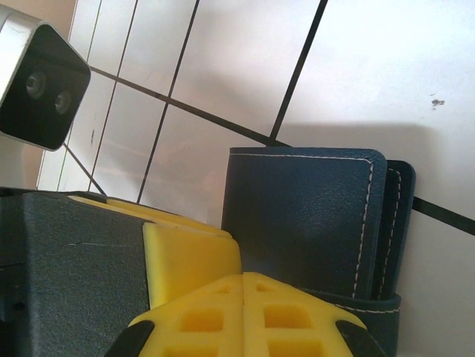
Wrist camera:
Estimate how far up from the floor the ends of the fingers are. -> Approx. 3.6 cm.
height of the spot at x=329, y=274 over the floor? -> Approx. 1.8 cm.
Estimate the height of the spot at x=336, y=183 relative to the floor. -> Approx. 1.8 cm.
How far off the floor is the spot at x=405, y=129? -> Approx. 0.0 cm.
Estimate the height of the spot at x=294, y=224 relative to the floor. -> Approx. 1.7 cm.
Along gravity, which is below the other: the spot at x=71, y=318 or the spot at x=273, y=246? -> The spot at x=273, y=246.
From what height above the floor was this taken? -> Approx. 10.7 cm.
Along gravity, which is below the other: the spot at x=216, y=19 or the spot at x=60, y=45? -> The spot at x=216, y=19.
